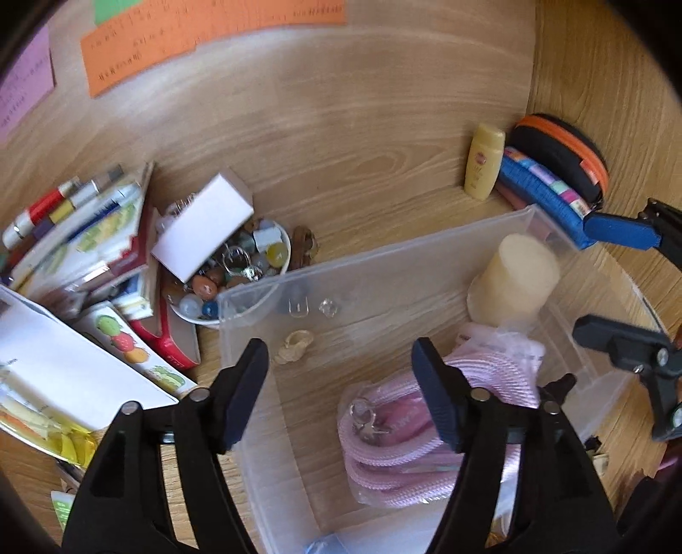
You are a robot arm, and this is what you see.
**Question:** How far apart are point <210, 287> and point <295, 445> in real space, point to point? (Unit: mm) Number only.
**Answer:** 122

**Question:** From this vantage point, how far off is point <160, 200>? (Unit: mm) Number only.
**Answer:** 179

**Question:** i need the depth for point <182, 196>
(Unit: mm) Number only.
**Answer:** 188

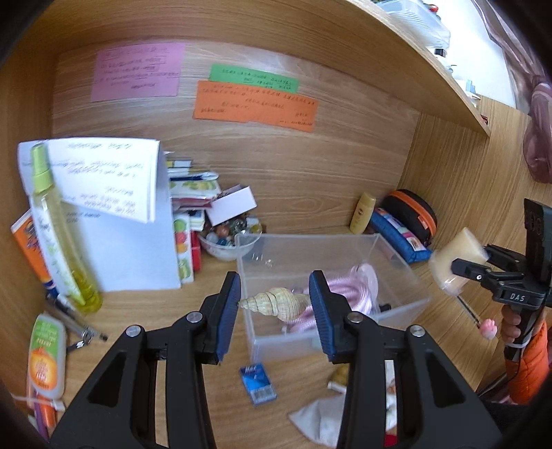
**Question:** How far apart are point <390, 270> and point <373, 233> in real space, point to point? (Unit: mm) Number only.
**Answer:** 183

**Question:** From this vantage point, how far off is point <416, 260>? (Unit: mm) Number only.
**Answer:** 375

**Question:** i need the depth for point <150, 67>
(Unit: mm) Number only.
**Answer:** 203

